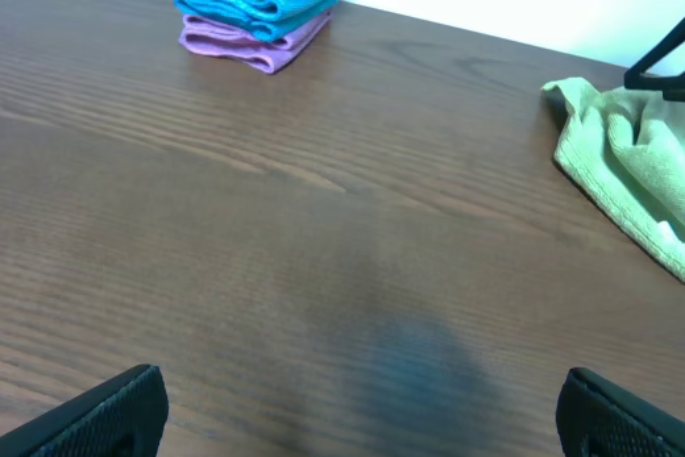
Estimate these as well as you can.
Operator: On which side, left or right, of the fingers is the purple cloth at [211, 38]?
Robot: Left.
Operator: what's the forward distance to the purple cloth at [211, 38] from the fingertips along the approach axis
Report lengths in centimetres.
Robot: About 37.8 cm.
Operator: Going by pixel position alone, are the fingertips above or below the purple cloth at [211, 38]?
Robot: Below.
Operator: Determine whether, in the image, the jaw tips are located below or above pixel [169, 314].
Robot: Below.
